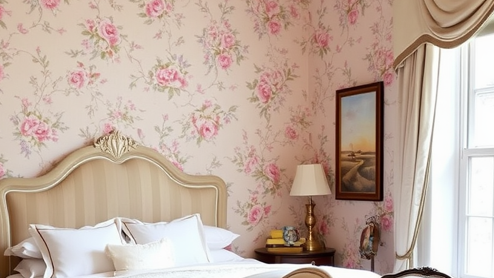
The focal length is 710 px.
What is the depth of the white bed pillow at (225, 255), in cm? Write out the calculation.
Edges: (210, 260), (243, 258)
Physical size ≈ 22.6 cm
Apparent size = sqrt((243 - 210)^2 + (260 - 258)^2) = 33 px
Distance from the camera = focal length * physical size / apparent size = 710 * 22.6 / 33 = 486.2 cm
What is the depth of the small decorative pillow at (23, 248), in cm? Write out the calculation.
Edges: (4, 254), (41, 253)
Physical size ≈ 23.7 cm
Apparent size = sqrt((41 - 4)^2 + (254 - 253)^2) = 37 px
Distance from the camera = focal length * physical size / apparent size = 710 * 23.7 / 37 = 454.8 cm
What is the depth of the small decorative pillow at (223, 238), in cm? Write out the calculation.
Edges: (203, 228), (239, 236)
Physical size ≈ 26.3 cm
Apparent size = sqrt((239 - 203)^2 + (236 - 228)^2) = 37 px
Distance from the camera = focal length * physical size / apparent size = 710 * 26.3 / 37 = 504.7 cm
